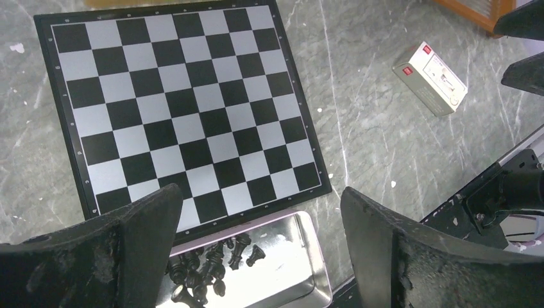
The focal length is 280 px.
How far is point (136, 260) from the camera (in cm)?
9.9
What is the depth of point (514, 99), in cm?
52.2
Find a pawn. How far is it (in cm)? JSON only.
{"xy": [257, 253], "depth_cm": 34.1}
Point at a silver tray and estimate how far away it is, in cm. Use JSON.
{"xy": [284, 282], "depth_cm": 35.0}
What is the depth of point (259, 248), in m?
0.345
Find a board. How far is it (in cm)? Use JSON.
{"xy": [184, 113], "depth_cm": 32.6}
